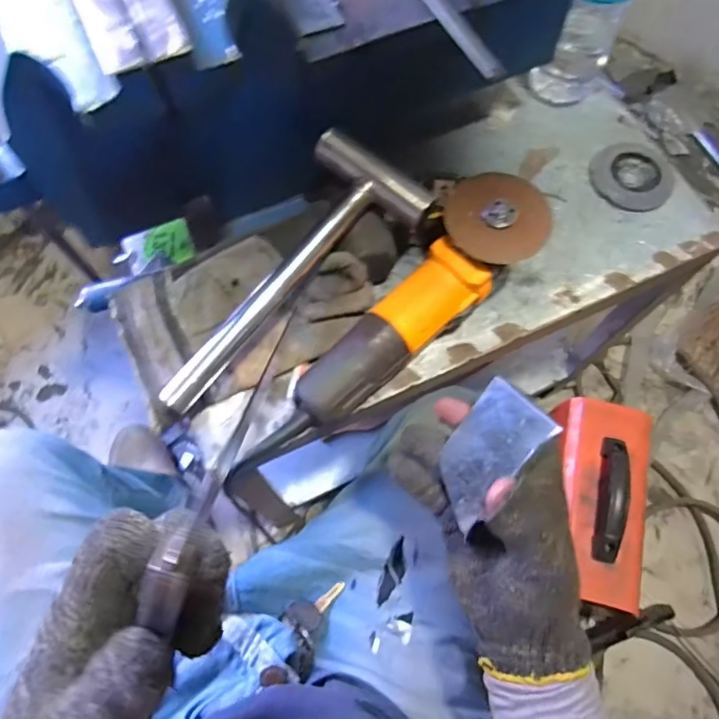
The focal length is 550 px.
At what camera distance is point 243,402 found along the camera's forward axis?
52.3 cm

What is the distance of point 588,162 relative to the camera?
62.9 cm

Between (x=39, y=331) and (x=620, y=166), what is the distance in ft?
3.546

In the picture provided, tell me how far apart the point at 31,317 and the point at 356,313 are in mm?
900

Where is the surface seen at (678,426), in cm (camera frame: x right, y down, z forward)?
(63.1, 13.2, 108.1)

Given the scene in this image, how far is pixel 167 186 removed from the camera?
1.675 feet

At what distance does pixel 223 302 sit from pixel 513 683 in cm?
39.3

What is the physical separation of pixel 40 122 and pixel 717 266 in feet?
4.129

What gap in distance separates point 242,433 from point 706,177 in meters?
1.310

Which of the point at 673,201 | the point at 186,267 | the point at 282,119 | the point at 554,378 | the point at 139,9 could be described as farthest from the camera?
the point at 554,378

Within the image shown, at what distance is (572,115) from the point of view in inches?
25.40

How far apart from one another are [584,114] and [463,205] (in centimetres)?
27.2

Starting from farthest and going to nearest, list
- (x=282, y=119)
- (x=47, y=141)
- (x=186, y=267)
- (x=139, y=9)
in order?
1. (x=186, y=267)
2. (x=282, y=119)
3. (x=47, y=141)
4. (x=139, y=9)

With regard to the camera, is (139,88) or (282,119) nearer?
(139,88)

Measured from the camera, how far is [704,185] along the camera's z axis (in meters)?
1.292

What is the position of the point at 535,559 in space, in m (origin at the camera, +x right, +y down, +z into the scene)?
(0.095, 0.109, 0.297)

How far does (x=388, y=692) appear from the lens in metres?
0.432

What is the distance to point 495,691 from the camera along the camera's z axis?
34.3cm

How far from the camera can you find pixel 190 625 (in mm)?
276

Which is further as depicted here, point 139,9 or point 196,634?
point 139,9

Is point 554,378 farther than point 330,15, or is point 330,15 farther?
point 554,378

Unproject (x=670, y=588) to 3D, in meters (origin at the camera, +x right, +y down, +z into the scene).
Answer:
(0.544, 0.401, 0.957)

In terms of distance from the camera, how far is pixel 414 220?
49.8 cm
